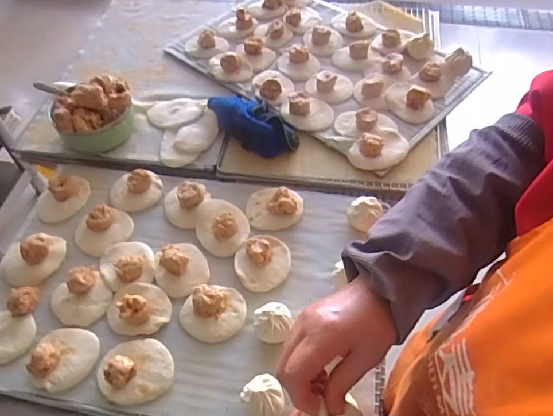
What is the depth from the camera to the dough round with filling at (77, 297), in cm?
66.0
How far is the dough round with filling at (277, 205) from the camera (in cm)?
75.3
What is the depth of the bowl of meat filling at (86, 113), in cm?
84.3
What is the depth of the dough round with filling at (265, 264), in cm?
68.7
